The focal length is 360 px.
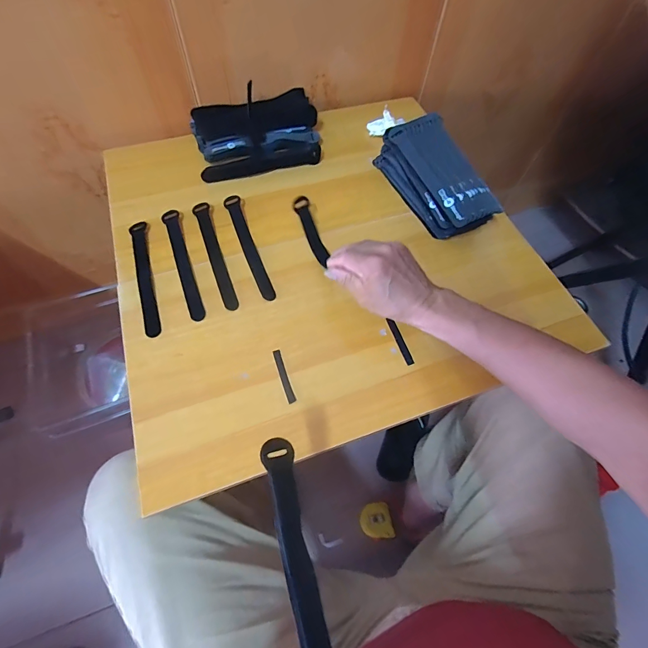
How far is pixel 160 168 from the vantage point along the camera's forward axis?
23.17 inches

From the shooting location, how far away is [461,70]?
0.737 metres

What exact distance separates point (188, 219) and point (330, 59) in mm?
386

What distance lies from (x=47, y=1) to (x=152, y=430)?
56.9 centimetres

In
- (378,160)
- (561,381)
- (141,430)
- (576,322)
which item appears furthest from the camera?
(378,160)

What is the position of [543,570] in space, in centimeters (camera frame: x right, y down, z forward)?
(24.7, 27.6, 40.3)

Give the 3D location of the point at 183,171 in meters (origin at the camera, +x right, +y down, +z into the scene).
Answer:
(-0.229, -0.248, 0.586)

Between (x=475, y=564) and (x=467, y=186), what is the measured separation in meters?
0.492

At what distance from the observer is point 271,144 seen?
0.617 meters

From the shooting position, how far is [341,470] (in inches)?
32.70

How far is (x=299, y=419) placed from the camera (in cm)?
41.5

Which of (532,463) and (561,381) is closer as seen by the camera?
(561,381)

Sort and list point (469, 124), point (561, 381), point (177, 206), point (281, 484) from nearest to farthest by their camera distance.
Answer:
1. point (281, 484)
2. point (561, 381)
3. point (177, 206)
4. point (469, 124)

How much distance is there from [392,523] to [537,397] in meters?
0.568

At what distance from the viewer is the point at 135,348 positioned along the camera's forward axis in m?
0.444

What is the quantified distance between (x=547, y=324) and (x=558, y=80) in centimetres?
79.2

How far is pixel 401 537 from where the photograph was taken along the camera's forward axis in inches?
30.53

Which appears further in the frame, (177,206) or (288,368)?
(177,206)

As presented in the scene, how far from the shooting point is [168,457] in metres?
0.388

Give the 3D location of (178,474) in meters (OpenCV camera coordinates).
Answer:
(-0.156, 0.162, 0.385)

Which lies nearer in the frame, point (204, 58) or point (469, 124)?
point (204, 58)

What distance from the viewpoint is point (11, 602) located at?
0.759 m

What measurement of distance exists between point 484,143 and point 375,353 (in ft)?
3.210
